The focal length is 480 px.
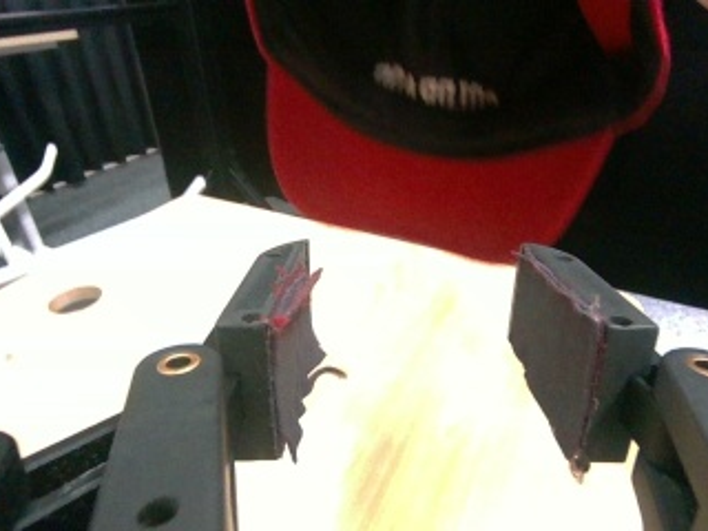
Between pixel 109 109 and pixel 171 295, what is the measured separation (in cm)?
224.1

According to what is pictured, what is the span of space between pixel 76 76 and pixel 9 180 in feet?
2.684

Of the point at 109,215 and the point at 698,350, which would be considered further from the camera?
the point at 109,215

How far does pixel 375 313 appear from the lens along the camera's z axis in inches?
18.13

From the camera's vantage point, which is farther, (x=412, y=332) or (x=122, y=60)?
(x=122, y=60)

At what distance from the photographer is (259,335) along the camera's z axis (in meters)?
0.074

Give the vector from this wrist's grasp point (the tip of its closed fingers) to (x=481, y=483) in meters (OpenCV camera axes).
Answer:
(0.069, 0.133, 0.193)

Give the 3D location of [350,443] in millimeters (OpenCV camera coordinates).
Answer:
(-2, 124, 335)

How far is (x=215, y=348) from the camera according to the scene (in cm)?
7.5

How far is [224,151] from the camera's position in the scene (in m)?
1.567

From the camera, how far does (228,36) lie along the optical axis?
143.1cm

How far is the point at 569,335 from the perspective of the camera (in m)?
0.084

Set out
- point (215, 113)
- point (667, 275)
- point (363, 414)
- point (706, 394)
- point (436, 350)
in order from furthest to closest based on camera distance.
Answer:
point (215, 113)
point (667, 275)
point (436, 350)
point (363, 414)
point (706, 394)

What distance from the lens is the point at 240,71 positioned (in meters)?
1.489

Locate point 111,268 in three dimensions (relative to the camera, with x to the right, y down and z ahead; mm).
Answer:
(-266, 4, 536)

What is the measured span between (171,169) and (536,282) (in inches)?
63.94

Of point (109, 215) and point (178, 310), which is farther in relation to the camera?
point (109, 215)

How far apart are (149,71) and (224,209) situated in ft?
3.183

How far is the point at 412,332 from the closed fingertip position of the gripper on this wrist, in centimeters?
32.8

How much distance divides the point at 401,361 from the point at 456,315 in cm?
8.5

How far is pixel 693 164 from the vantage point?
1.055 metres

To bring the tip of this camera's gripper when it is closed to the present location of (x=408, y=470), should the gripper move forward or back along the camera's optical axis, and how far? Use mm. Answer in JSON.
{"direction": "forward", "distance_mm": 203}

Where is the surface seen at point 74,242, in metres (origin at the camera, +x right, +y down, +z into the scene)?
(-1.057, -0.088, 1.843)

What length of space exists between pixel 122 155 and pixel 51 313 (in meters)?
2.282

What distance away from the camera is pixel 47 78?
205.2 cm

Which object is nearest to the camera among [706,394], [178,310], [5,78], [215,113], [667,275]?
[706,394]

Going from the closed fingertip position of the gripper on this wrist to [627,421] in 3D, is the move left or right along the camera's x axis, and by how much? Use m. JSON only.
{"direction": "right", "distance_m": 0.031}
